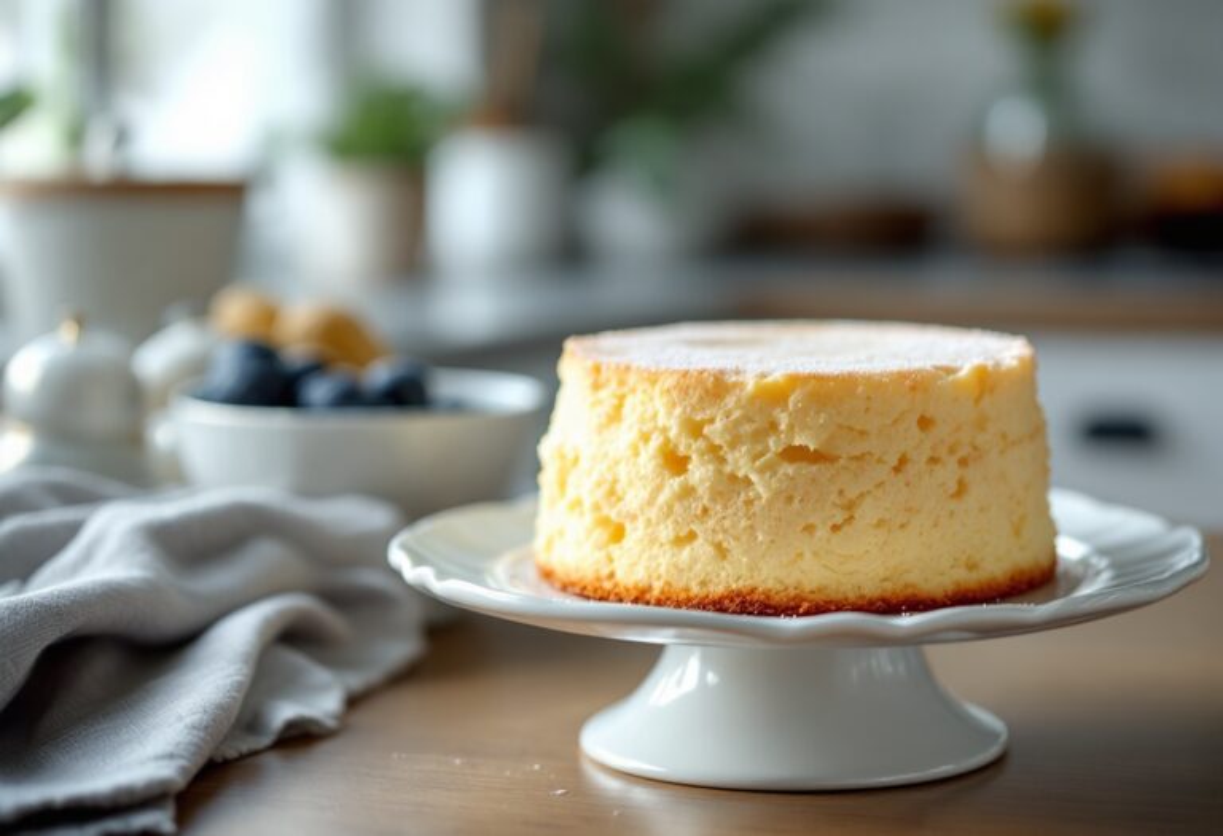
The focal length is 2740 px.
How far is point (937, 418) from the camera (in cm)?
79.6
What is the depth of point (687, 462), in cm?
80.0
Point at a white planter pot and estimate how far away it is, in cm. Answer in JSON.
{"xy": [496, 201], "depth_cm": 250.1}
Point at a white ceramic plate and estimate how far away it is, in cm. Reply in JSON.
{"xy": [1078, 591], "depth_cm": 81.1}
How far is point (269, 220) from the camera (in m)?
2.333
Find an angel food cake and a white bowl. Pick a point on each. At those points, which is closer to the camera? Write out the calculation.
Angel food cake: at (793, 470), depth ≈ 78.3 cm
White bowl: at (368, 445), depth ≈ 98.5 cm
Depths: 78.3 < 98.5
Closer: angel food cake
